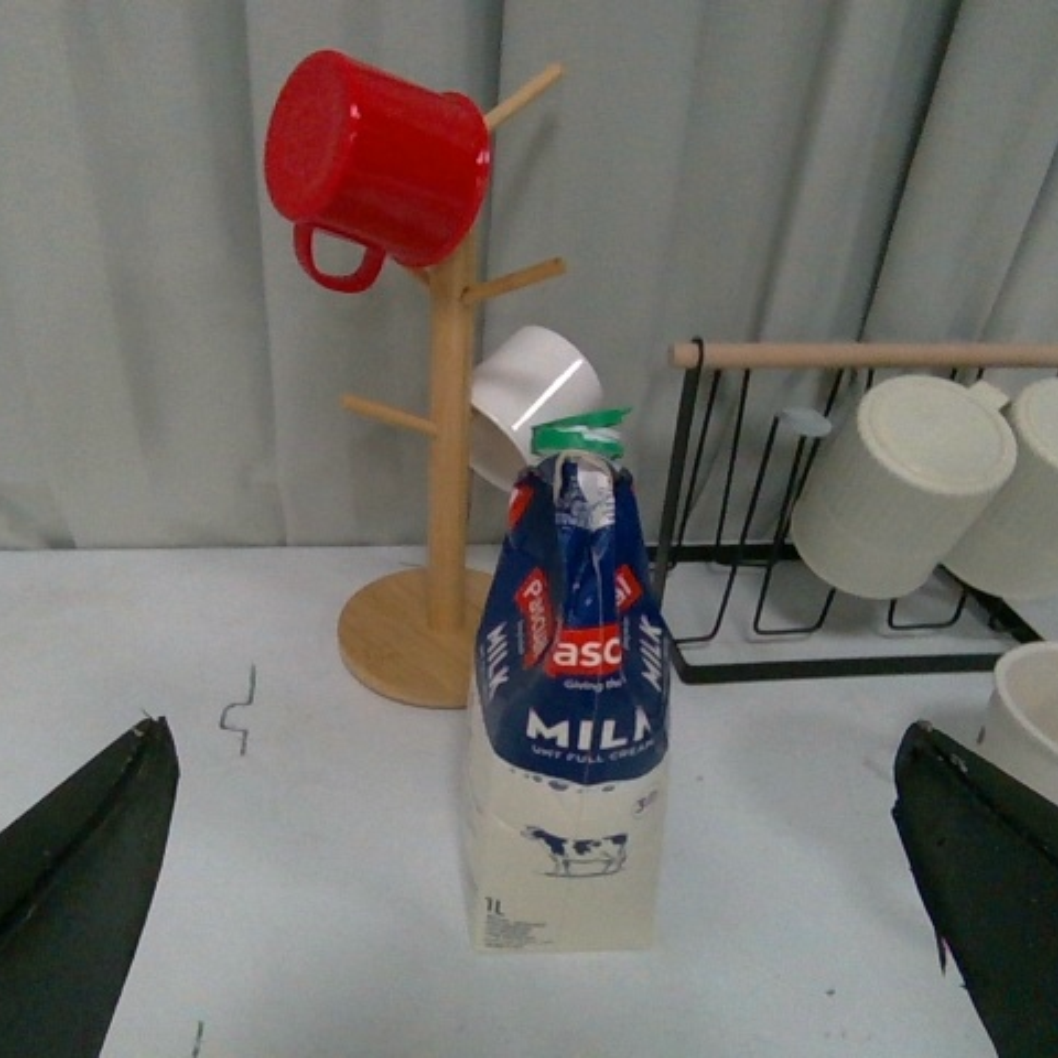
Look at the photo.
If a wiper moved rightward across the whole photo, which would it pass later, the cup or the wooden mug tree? The cup
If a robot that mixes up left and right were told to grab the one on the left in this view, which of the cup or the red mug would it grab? The cup
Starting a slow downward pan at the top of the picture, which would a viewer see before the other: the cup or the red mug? The red mug
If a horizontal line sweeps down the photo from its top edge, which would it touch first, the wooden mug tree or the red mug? The red mug
